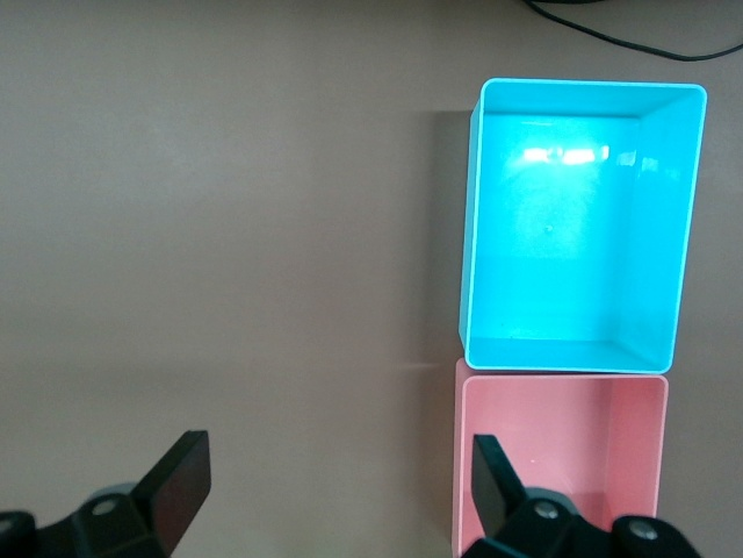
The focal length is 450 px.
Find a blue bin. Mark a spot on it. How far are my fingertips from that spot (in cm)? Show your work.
Where the fingertips would meet: at (344, 444), depth: about 16.4 cm
Blue bin: at (582, 179), depth: about 58.7 cm
Ahead = object depth - fingertip depth = 58.7 - 16.4 = 42.3 cm
Right of the fingertips: about 28.4 cm
Down from the fingertips: about -19.3 cm
Distance = sqrt(ahead^2 + right^2 + down^2) = sqrt(42.3^2 + 28.4^2 + (-19.3)^2) = 54.5 cm
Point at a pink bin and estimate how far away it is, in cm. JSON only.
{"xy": [578, 435], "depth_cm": 63.2}
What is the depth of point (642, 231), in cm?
57.0
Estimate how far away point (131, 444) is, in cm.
64.2
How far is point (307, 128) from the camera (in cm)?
58.1
